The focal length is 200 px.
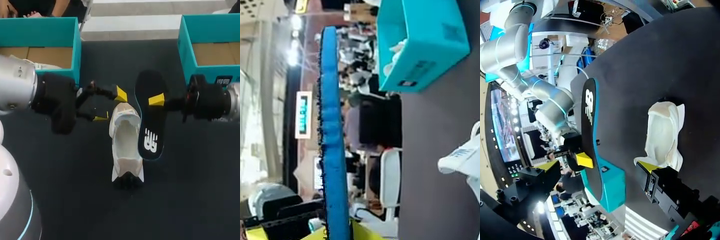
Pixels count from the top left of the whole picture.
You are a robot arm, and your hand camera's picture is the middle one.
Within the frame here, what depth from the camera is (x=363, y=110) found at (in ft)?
6.016

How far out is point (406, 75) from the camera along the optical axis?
1.817 feet

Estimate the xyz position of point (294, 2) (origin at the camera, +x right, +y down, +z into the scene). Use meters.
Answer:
(-2.042, -3.993, 5.728)

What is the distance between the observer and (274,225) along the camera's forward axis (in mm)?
223

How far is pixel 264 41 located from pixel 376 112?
566.0cm

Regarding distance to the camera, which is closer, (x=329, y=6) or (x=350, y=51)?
(x=350, y=51)

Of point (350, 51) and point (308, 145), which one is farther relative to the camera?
point (308, 145)

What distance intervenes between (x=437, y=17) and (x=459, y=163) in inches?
13.79

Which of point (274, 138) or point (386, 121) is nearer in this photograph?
point (386, 121)

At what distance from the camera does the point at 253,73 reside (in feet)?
19.129

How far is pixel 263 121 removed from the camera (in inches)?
240.97

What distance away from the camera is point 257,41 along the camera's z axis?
5.685m

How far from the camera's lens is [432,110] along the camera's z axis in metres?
0.586

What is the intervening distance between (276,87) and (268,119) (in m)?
1.159

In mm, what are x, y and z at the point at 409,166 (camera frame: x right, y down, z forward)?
(203, 181, 792)

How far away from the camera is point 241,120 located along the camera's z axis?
5.823 meters

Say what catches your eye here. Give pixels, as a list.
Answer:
- insole [329,182]

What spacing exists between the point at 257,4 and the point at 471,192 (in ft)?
23.604
